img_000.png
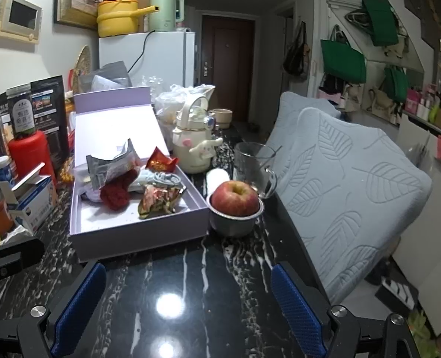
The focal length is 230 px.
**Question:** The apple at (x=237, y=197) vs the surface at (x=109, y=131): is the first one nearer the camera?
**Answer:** Yes

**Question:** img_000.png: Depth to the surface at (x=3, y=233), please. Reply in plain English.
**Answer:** About 27.7 cm.

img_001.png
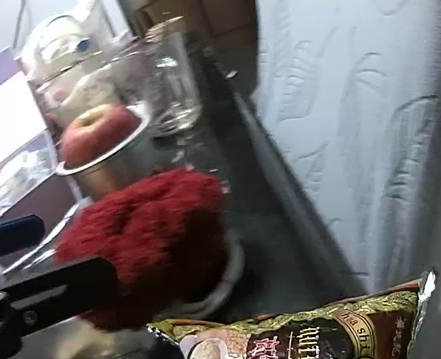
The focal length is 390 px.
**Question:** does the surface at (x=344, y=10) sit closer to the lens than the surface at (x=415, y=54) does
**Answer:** No

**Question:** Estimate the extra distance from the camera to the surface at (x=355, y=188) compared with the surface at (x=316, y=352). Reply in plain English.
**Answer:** Close to 27.1 cm.

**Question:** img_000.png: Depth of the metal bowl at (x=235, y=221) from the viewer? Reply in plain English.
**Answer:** It's roughly 35.2 cm from the lens.

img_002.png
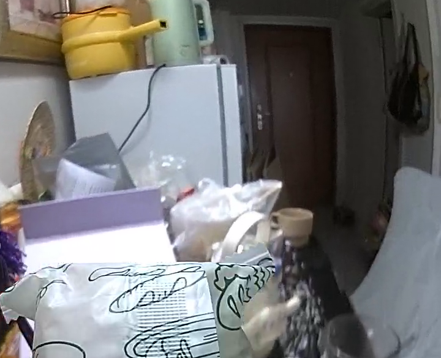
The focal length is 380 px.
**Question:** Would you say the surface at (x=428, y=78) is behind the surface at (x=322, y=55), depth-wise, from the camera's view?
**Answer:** No

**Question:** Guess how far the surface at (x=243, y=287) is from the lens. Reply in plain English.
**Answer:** That's 9.3 cm.

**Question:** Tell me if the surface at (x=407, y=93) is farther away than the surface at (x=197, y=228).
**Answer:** Yes

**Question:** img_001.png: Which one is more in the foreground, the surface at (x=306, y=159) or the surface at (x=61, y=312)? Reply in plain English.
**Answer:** It looks like the surface at (x=61, y=312) is nearer.

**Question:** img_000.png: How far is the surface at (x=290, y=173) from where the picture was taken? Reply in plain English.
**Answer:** It's 63.4 cm away.

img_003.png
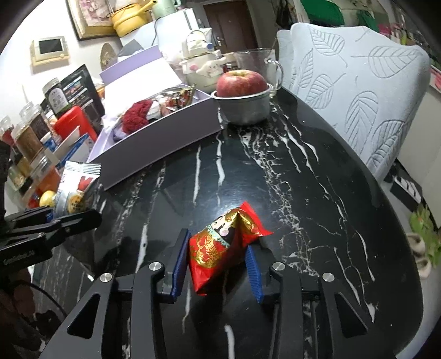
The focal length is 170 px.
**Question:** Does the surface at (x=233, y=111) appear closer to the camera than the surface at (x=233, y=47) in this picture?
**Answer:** Yes

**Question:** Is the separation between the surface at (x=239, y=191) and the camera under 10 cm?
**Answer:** No

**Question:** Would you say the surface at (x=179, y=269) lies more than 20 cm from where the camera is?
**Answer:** No

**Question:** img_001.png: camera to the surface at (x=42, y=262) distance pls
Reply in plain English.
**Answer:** Estimated at 25.2 cm.

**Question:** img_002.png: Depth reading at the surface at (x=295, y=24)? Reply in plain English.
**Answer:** Approximately 370.1 cm.

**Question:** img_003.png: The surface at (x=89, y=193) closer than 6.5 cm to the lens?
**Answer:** No

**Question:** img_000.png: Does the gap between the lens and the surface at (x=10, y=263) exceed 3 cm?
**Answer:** Yes

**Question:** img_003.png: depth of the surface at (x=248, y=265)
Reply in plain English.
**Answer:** I'd estimate 9.4 cm.

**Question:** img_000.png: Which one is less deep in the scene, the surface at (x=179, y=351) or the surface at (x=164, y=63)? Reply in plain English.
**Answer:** The nearer one is the surface at (x=179, y=351).

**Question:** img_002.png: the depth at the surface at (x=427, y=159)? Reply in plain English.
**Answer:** The depth is 193.3 cm.

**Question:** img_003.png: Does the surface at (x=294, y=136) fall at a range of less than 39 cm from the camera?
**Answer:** Yes

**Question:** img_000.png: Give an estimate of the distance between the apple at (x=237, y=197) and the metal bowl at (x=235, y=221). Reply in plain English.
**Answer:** Estimated: 3.8 cm.

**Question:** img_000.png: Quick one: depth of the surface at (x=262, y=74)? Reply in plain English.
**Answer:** About 346.3 cm from the camera.

